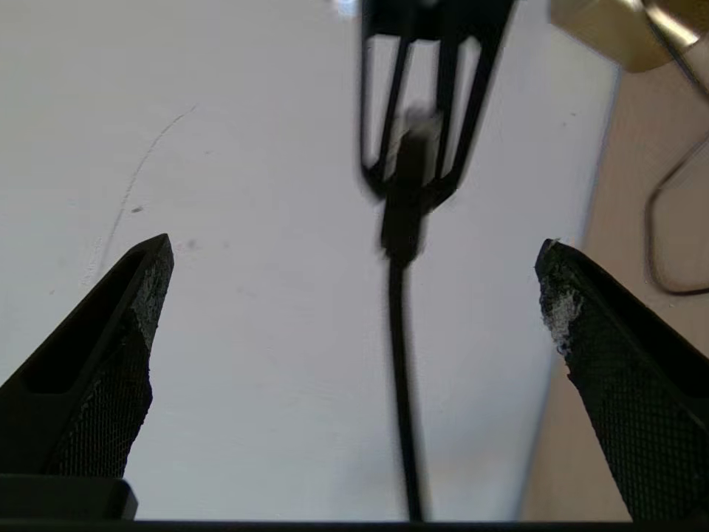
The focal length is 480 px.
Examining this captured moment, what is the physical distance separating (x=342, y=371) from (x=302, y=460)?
71mm

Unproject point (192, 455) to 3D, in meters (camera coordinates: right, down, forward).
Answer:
(-0.112, 0.131, 0.322)

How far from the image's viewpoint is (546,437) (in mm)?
402

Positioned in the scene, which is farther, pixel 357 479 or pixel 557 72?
pixel 557 72

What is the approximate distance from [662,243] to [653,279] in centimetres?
2.8

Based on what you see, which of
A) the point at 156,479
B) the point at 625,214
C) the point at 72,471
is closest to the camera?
the point at 72,471

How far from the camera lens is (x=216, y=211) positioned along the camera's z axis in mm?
362

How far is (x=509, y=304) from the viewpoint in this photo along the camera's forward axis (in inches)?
16.77

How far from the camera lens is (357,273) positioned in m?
0.387

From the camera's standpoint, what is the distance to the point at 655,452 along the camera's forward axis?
7.8 cm

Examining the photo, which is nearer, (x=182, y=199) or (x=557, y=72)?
(x=182, y=199)

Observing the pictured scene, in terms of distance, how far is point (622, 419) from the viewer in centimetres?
8.6

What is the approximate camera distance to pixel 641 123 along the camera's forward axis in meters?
0.441

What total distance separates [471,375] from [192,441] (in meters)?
0.224

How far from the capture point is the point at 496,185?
444 mm

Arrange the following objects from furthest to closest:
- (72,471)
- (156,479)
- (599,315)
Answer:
1. (156,479)
2. (599,315)
3. (72,471)

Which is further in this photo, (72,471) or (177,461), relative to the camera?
(177,461)

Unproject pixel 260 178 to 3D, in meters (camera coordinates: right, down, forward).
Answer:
(-0.076, -0.070, 0.379)

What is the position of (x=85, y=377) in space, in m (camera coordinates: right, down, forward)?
(-0.041, 0.017, 0.070)

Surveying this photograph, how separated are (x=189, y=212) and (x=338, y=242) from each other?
0.388ft

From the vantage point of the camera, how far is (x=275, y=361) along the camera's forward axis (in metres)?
0.353

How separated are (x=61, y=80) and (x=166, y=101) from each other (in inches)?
3.21

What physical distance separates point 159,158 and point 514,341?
0.327 metres
